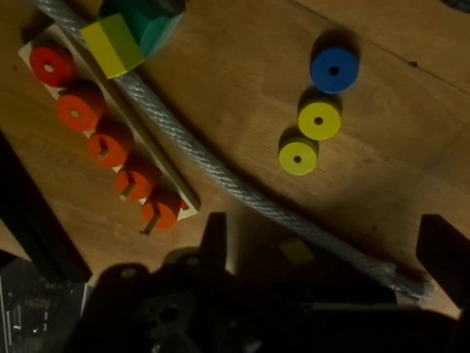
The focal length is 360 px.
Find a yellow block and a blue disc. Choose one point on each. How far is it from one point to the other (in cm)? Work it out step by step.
Yellow block: at (114, 49), depth ≈ 23.5 cm
Blue disc: at (334, 70), depth ≈ 28.0 cm
Offset in the image plane ≈ 15.3 cm
Depth offset = 28.0 − 23.5 = 4.5 cm
Straight-line distance = √(offset in the image plane² + depth offset²) = √(15.3² + 4.5²) = 15.9 cm
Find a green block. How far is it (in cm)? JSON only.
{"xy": [151, 16], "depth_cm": 24.4}
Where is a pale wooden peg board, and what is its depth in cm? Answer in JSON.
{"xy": [88, 71], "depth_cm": 31.2}
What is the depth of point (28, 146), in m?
0.390
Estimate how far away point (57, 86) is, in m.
0.314
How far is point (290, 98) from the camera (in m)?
0.308
